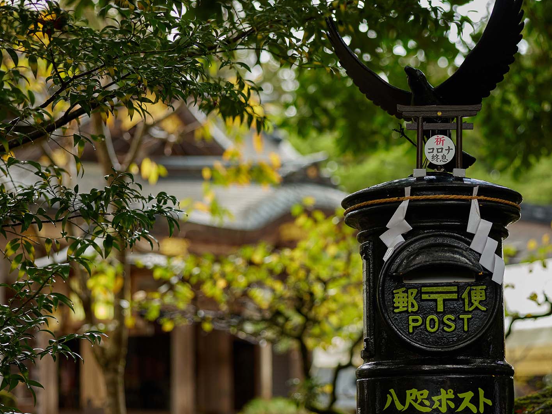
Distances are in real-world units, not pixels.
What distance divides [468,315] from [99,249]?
1718 millimetres

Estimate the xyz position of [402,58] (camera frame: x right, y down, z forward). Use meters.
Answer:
(1.57, -1.84, 9.68)

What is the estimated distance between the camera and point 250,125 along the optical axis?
480cm

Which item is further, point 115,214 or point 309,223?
point 309,223

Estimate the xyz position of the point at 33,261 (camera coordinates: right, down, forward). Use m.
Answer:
(-1.13, 0.25, 3.70)

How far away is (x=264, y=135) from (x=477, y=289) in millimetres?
17413

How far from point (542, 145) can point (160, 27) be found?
6702 millimetres

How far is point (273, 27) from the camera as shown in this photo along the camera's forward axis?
4096 mm

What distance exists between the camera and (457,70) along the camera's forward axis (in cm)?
379

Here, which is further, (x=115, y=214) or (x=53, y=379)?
(x=53, y=379)

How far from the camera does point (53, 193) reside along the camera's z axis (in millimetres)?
3485

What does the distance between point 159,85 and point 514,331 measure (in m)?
8.82

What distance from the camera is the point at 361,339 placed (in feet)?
28.4

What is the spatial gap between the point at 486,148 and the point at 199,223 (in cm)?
578

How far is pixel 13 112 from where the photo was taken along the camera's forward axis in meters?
3.99

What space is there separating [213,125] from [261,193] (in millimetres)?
2812

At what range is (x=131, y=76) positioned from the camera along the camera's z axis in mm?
3651

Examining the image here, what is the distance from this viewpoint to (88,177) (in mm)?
17134

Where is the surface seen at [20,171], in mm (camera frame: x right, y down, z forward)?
(-4425, -606, 13833)

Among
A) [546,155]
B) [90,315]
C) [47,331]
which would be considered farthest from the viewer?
[546,155]

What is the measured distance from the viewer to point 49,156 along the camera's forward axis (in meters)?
7.44

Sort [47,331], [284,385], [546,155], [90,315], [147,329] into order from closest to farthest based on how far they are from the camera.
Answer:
1. [47,331]
2. [90,315]
3. [546,155]
4. [147,329]
5. [284,385]

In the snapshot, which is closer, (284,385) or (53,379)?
(53,379)
